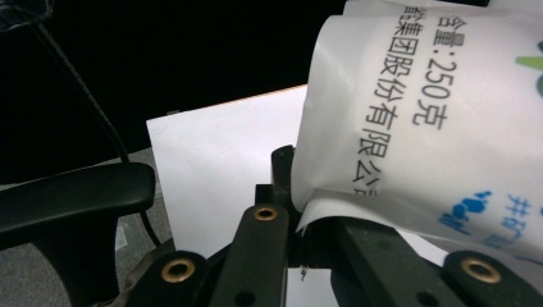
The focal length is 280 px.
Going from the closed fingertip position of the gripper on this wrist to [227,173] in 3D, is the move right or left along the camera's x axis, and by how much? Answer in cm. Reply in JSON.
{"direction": "left", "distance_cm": 5.6}

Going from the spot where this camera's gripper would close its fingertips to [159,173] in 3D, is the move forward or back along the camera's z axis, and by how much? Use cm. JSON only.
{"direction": "forward", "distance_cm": 19.6}

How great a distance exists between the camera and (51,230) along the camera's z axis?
1.032 ft

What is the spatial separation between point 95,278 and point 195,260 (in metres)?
0.451

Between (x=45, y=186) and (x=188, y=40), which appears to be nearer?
(x=45, y=186)

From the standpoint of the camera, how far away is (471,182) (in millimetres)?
65

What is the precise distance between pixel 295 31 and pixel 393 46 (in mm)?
1162

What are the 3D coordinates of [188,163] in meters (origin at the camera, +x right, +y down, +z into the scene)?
(-0.094, 0.011, 0.318)

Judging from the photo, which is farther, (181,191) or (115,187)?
(115,187)

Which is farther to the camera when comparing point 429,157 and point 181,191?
point 181,191

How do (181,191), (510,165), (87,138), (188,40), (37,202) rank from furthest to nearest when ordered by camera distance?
(87,138) > (188,40) > (37,202) > (181,191) > (510,165)

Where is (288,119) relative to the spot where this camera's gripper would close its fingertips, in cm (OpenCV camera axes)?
(1.6, -5.3, 27.6)

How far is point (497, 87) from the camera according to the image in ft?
0.212

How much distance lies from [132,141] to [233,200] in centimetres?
105.6

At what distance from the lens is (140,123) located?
1128 millimetres

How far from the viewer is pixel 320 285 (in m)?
0.195

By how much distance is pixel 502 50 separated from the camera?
0.067 metres

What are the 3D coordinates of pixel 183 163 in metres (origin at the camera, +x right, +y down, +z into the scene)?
(-0.100, 0.011, 0.319)

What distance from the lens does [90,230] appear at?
35.4 centimetres

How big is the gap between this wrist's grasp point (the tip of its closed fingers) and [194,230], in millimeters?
160

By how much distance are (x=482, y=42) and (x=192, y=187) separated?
10.31 inches

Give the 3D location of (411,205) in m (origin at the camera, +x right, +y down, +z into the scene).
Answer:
(0.036, 0.013, 0.070)

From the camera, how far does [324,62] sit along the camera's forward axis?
0.076m

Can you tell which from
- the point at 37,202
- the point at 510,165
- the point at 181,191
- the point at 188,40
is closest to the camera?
the point at 510,165

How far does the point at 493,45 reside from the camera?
0.224ft

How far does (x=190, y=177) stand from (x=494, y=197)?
27.4 centimetres

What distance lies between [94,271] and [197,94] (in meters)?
0.846
